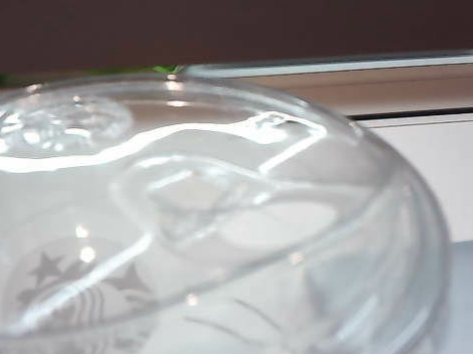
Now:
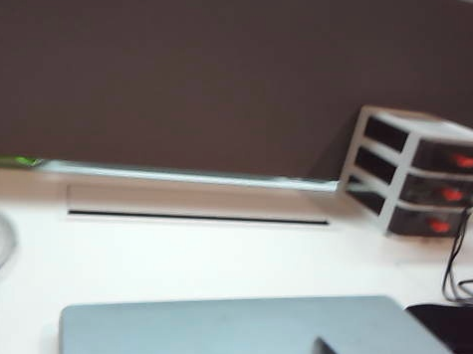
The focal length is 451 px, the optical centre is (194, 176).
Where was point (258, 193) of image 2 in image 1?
[461, 75]
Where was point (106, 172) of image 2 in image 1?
[257, 71]
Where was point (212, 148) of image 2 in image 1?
[398, 21]
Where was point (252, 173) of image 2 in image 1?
[450, 49]
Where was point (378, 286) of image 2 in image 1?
out of view
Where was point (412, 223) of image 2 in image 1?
out of view
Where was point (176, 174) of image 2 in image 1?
[345, 63]
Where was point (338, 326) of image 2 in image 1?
out of view
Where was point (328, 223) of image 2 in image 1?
out of view
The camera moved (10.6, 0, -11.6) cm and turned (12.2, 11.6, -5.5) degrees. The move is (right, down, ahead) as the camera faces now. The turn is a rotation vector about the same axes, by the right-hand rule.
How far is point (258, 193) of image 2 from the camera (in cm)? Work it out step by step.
Same point in image 1: (461, 75)
Lens distortion: small
Without the rotation = (461, 75) rotated by (-12.2, -11.6, 5.5) degrees = (349, 196)
Parallax in x = 349 - 258 = 91 px
Pixels from centre = 349 - 194 = 155 px
Depth = (focal length * move right - pixels from centre * move ahead) / parallax = (451 * 10.6 - 155 * (-11.6)) / 91 = (4780.6 - (-1798)) / 91 = 6578.6 / 91 = 72.3 cm
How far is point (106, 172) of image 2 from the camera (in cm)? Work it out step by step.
Same point in image 1: (257, 71)
Lens distortion: small
Without the rotation = (257, 71) rotated by (-12.2, -11.6, 5.5) degrees = (170, 171)
Parallax in x = 170 - 106 = 64 px
Pixels from centre = 170 - 194 = -24 px
Depth = (focal length * move right - pixels from centre * move ahead) / parallax = (451 * 10.6 - (-24) * (-11.6)) / 64 = (4780.6 - 278.4) / 64 = 4502.2 / 64 = 70.3 cm
